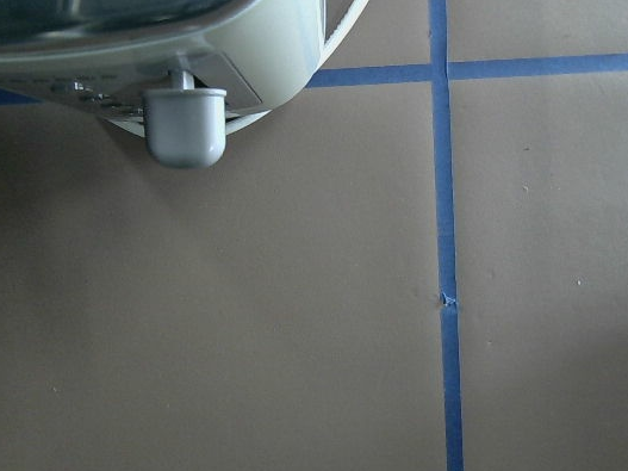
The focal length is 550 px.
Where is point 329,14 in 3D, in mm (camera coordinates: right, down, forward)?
(9, -126, 315)

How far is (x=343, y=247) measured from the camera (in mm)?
326

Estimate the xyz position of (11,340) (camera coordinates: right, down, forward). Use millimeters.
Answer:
(-180, 63, 337)

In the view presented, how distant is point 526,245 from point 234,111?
0.18 meters

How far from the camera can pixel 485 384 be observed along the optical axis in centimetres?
32.8

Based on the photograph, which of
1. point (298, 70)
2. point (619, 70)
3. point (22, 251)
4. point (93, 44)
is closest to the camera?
point (93, 44)

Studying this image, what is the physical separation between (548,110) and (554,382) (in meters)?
0.16

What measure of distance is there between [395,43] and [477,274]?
0.14m

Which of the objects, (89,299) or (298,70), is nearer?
(298,70)

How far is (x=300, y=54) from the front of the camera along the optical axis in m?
0.24

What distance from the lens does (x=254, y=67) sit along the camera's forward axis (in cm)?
20.5

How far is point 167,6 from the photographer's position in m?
0.14

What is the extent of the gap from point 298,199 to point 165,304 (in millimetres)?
101

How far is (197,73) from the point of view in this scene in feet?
0.62

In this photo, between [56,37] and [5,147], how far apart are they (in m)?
0.22

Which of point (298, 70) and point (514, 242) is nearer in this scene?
point (298, 70)

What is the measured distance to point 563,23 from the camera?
311 mm

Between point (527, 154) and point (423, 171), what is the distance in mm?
61

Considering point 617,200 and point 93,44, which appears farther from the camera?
point 617,200

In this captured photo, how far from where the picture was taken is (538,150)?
31.7 cm

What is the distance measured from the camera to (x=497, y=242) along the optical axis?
0.32 metres

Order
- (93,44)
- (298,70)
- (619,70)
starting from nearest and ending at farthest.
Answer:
(93,44) < (298,70) < (619,70)

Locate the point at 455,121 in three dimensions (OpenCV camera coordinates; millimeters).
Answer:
(82, -66, 318)
